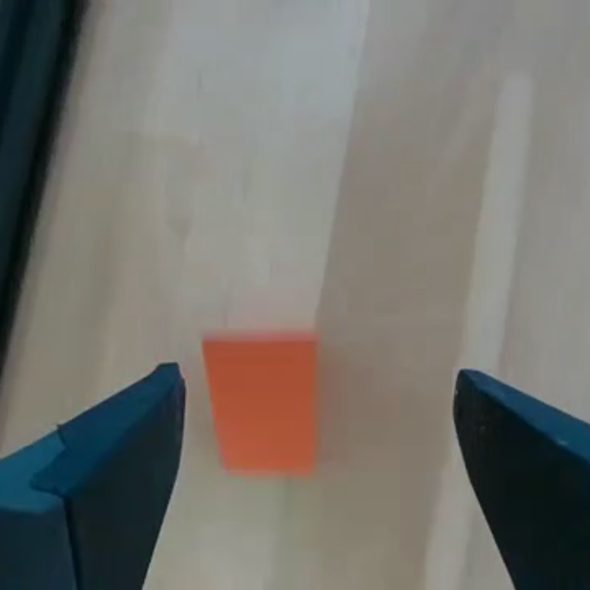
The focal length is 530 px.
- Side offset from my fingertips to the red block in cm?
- Left by 1.4 cm.
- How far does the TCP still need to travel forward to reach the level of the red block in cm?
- About 4.5 cm.
